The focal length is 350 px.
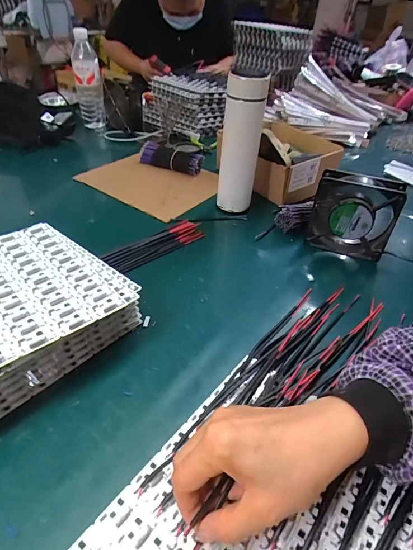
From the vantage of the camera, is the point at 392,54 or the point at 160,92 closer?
the point at 160,92

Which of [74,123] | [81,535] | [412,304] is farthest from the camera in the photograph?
[74,123]

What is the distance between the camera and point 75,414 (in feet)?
1.058

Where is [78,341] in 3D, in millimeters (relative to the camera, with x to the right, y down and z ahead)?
(-132, 68, 359)

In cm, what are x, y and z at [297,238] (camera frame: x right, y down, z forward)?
(15.2, -6.1, 58.2)

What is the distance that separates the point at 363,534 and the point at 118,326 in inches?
11.46

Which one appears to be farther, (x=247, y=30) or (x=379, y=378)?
(x=247, y=30)

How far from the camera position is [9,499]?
0.265 metres

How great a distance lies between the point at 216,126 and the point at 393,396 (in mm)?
867

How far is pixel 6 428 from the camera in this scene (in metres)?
0.309

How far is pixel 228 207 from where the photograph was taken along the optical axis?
0.640 m

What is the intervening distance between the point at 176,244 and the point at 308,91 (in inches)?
33.11

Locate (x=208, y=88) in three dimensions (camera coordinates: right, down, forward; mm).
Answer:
(5, -494, 918)

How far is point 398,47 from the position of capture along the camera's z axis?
75.29 inches

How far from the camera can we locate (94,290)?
14.17 inches

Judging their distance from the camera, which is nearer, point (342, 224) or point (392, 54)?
point (342, 224)

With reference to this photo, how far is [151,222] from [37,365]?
13.18 inches

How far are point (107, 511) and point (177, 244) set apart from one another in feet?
1.216

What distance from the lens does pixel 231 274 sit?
0.501 m

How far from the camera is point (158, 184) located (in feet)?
2.283

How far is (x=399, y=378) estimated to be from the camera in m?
0.254

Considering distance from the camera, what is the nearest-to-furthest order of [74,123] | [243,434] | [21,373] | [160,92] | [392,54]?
[243,434] → [21,373] → [74,123] → [160,92] → [392,54]

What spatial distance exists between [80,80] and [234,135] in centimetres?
51.4
